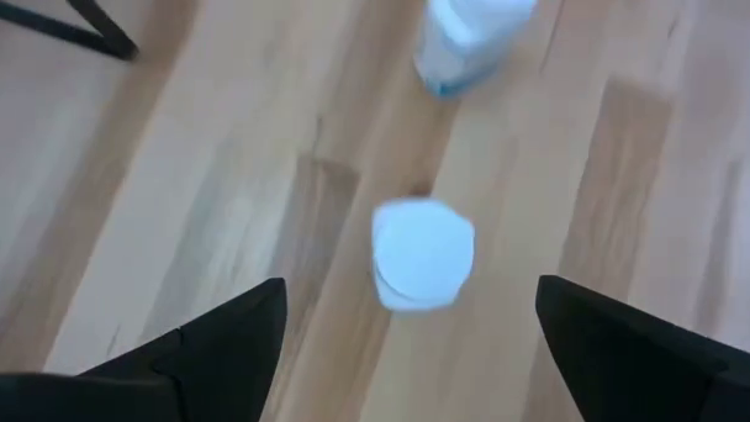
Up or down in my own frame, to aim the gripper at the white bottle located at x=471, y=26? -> up
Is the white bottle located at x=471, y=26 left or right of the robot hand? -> right
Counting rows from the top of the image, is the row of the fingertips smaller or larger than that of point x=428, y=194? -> larger
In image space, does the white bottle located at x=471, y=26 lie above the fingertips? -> yes
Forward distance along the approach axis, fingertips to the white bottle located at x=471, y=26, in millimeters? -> 109 millimeters
